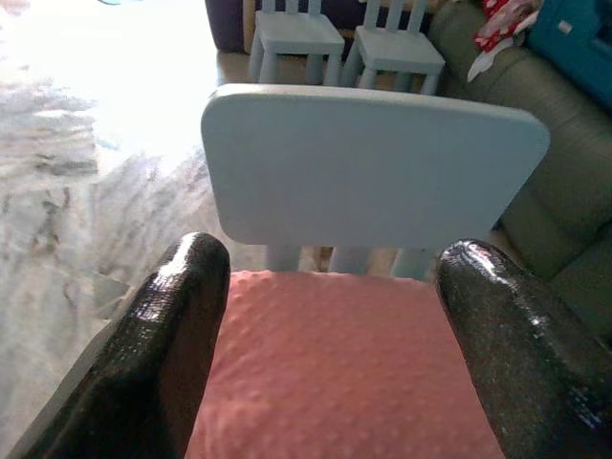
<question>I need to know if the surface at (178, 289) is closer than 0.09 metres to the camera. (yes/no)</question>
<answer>Yes.</answer>
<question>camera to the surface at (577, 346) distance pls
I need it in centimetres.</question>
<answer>About 6.0 centimetres.</answer>
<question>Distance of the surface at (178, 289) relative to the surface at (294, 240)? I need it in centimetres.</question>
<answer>About 39.8 centimetres.</answer>
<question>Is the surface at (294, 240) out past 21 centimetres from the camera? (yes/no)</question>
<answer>Yes.</answer>
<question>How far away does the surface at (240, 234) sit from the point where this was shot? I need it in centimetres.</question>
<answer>About 45.7 centimetres.</answer>
